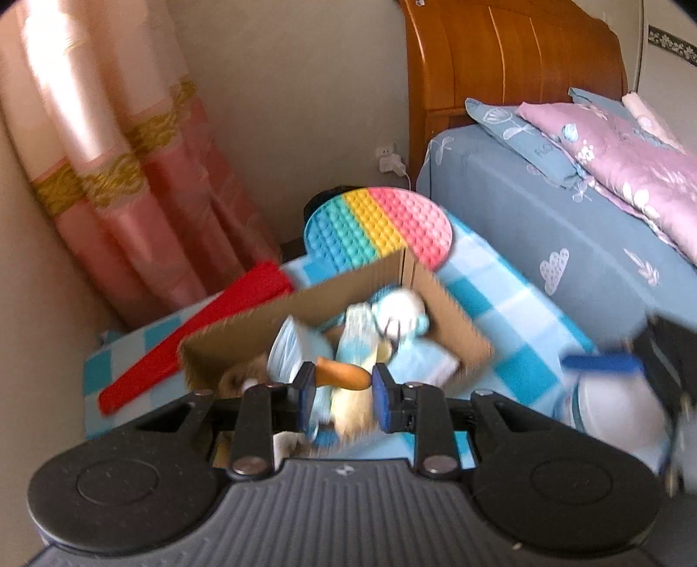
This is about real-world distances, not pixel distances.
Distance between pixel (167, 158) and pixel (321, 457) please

~432 mm

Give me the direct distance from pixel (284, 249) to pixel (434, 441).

~1170 mm

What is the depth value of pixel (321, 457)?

~197 mm

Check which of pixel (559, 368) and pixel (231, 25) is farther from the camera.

pixel (231, 25)

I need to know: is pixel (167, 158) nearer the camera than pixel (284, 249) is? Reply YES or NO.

YES

